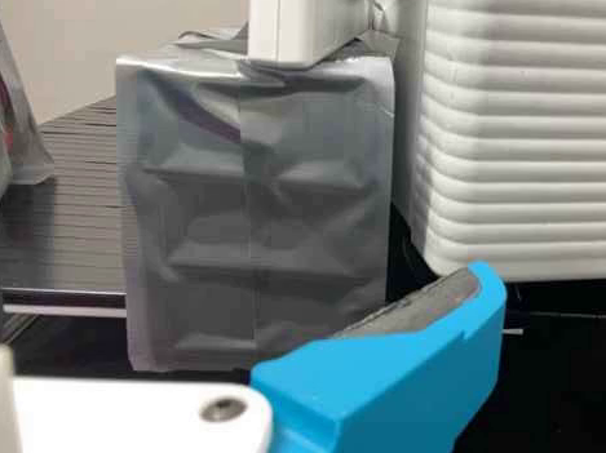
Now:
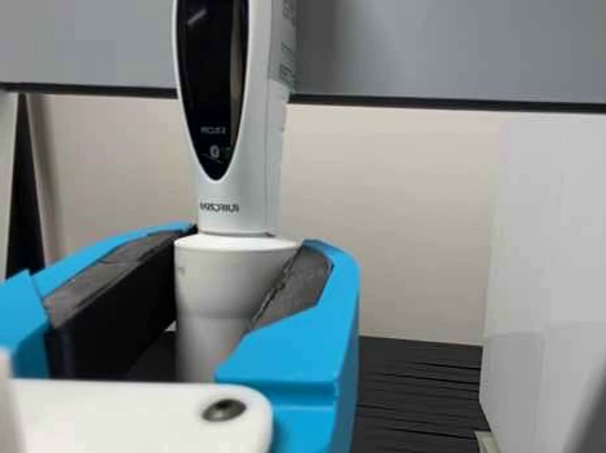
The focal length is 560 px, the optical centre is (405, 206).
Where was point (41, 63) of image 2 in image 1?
out of view
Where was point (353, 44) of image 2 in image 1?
out of view
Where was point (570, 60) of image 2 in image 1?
out of view
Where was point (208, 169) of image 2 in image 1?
out of view
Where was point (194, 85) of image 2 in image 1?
out of view
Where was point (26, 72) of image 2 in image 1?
out of view
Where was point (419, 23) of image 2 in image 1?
out of view
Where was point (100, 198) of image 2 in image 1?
out of view
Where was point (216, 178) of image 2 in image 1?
out of view
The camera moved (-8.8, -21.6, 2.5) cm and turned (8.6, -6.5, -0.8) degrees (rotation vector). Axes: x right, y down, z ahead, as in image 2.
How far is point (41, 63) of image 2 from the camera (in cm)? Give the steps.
In image 1: out of view, so can't triangulate
Depth by eye ≈ 21.1 cm
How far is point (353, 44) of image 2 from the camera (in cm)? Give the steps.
In image 1: out of view, so can't triangulate
Depth by eye ≈ 19.0 cm
